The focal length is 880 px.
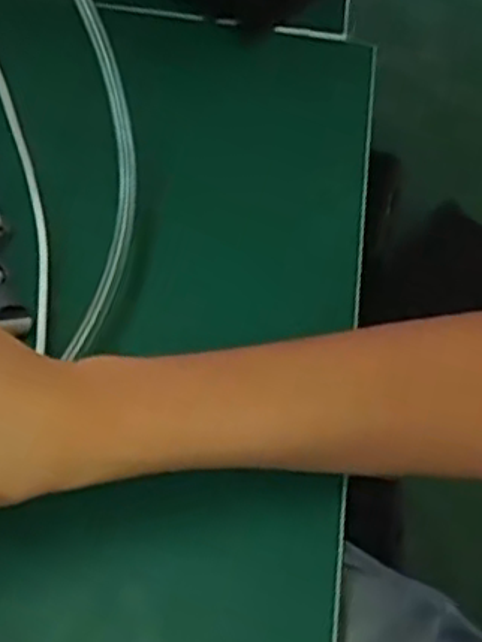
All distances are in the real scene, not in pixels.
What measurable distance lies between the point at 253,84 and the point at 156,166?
0.287ft

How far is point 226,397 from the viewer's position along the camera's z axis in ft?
1.229

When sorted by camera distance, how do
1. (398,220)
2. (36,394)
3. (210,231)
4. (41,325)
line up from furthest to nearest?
(398,220), (210,231), (41,325), (36,394)

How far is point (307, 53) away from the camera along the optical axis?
586mm

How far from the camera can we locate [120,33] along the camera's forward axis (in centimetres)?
58.9

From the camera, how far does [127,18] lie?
1.943 feet

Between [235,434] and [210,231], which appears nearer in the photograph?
[235,434]

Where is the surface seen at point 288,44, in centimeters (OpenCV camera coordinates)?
(3.3, -19.0, 58.7)

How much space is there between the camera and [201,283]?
1.883 ft

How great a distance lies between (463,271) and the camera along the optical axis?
135.6 centimetres

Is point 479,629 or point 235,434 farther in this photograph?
point 479,629

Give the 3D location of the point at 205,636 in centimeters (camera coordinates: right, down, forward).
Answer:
(-1.5, 13.2, 38.6)

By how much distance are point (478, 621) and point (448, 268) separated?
82.1cm

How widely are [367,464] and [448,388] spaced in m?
0.052

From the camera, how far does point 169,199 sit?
576 millimetres

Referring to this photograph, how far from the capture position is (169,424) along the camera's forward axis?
1.206ft

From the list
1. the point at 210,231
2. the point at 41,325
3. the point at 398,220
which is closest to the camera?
the point at 41,325

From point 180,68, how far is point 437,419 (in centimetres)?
31.7

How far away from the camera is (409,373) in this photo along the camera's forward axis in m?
0.389

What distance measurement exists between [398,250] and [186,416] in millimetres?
1032

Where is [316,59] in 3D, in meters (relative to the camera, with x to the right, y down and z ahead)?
(0.052, -0.179, 0.585)

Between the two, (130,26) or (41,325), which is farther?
(130,26)
